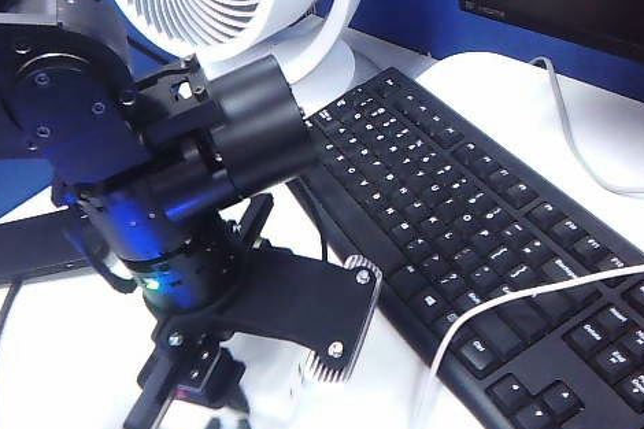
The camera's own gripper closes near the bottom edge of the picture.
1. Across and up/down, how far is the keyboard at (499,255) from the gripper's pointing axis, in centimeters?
right by 14.7, down by 17.9
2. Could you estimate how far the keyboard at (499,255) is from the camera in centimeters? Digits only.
42.0
